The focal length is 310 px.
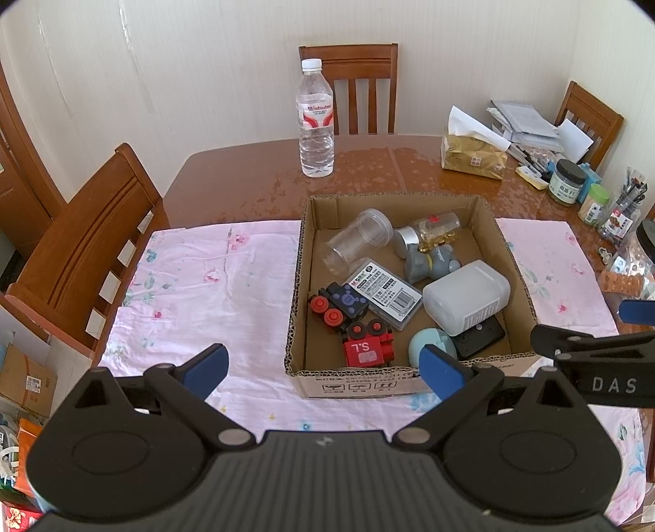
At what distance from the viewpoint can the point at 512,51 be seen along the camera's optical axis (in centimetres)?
86.6

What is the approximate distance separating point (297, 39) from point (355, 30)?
0.23m

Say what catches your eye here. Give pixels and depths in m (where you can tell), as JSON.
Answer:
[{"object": "white container", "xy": [467, 297], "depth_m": 0.292}, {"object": "clear plastic jar", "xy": [358, 240]}, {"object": "flat labelled case", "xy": [383, 293], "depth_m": 0.343}, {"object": "pink floral cloth", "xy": [213, 287], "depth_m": 0.400}, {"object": "water bottle", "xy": [315, 119]}, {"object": "cardboard box", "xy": [369, 383], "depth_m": 0.257}]

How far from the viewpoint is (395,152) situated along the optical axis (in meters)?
0.59

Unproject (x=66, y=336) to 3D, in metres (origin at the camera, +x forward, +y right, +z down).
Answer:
(0.346, -0.407, 0.097)

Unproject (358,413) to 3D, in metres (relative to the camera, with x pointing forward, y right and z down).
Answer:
(0.288, 0.036, 0.140)

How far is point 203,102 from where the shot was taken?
1102 millimetres

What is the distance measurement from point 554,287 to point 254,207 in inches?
19.78

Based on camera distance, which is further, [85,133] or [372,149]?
[85,133]

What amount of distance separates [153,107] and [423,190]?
127.5cm

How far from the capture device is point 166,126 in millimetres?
1169

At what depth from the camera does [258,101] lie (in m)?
1.13

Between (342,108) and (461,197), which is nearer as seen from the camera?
(461,197)

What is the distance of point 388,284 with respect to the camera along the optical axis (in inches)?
13.74

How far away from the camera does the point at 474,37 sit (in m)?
0.86

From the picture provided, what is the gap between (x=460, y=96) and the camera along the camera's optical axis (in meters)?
1.09

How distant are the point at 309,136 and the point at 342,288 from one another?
300 mm

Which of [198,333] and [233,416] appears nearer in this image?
[233,416]
